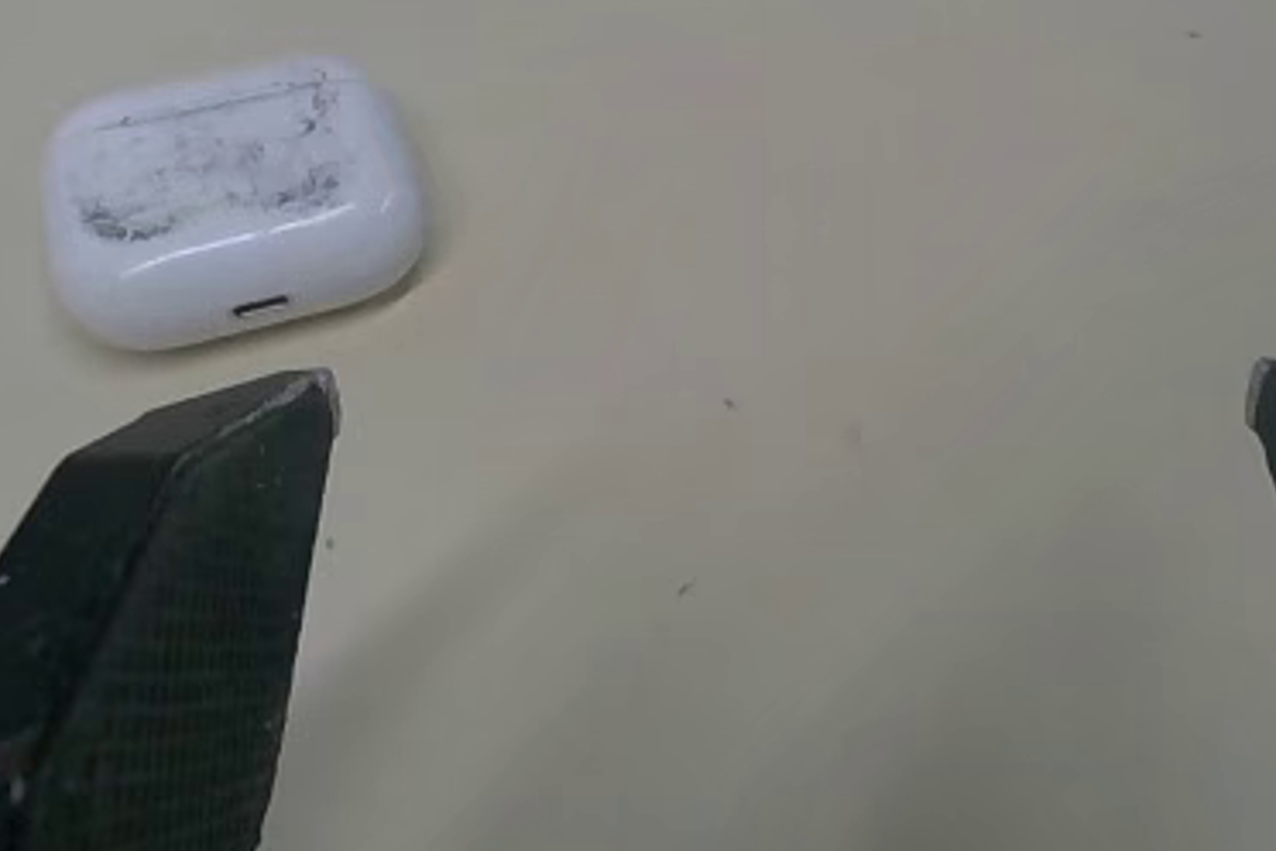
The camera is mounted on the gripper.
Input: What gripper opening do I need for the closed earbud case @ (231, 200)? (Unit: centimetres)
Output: 5.3 centimetres
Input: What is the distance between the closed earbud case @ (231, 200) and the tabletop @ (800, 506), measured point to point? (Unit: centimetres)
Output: 9.1 centimetres
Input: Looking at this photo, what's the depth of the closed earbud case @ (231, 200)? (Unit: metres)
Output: 0.191 metres
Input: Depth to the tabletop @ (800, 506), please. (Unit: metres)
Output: 0.186 metres
